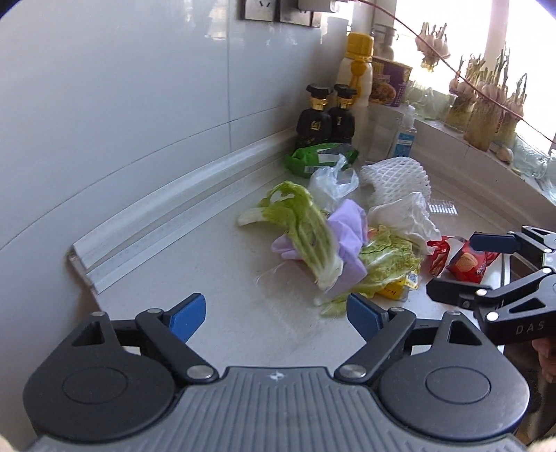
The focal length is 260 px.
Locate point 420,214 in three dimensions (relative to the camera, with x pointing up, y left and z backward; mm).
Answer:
(27, -179, -286)

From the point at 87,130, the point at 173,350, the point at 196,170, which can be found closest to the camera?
the point at 173,350

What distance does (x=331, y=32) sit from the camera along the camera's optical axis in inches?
14.19

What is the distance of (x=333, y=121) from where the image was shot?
41.0cm

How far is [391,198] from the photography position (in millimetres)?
350

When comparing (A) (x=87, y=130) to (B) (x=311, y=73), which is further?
(B) (x=311, y=73)

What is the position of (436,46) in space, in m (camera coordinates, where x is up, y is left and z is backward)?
(0.367, -0.311, -0.323)

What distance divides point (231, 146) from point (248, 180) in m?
0.07

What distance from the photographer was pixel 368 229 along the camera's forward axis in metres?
0.31

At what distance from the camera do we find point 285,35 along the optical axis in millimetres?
297

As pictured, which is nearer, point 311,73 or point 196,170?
point 196,170

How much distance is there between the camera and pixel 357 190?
41.0 cm

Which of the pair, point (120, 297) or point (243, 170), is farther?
point (243, 170)

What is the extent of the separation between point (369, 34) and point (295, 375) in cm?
64.9

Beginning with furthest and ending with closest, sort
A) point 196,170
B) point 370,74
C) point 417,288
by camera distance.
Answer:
point 370,74 > point 196,170 > point 417,288

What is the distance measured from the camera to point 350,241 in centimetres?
24.9

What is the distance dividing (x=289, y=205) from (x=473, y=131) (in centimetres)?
41.2

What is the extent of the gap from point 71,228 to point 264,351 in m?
0.24

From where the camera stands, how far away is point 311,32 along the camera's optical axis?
1.074 feet

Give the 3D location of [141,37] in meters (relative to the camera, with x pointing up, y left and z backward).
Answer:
(0.190, 0.129, -0.166)

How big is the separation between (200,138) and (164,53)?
123 millimetres

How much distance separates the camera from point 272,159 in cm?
41.9

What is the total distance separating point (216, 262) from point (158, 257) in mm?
74
